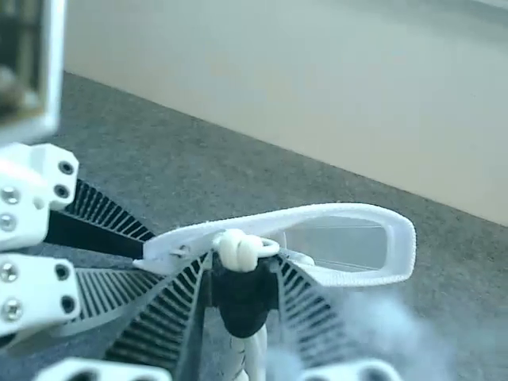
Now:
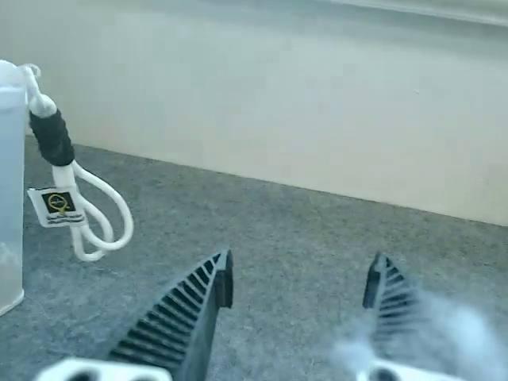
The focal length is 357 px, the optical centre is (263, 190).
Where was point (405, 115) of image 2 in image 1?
[458, 110]
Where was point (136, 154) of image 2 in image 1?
[182, 110]
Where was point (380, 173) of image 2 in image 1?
[420, 165]
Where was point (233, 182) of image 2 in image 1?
[272, 152]
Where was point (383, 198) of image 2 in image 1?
[418, 190]
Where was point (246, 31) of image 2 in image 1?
[311, 2]
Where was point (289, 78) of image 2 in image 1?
[346, 55]
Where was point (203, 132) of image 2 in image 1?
[250, 98]
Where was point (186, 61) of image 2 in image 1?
[245, 25]
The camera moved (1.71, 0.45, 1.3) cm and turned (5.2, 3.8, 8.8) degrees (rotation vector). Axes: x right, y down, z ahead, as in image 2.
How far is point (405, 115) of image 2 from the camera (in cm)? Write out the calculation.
In image 1: (458, 110)
Lens distortion: small
Corrected for the turn = (458, 110) rotated by (-5.2, -3.8, -8.8) degrees = (414, 120)
Parallax in x = 414 − 405 = 9 px, too small to triangulate
Estimated depth ≈ 47.2 cm
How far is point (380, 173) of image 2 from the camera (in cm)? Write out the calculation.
In image 1: (420, 165)
Lens distortion: small
Corrected for the turn = (420, 165) rotated by (-5.2, -3.8, -8.8) degrees = (389, 176)
Parallax in x = 389 − 380 = 9 px, too small to triangulate
Estimated depth ≈ 51.7 cm
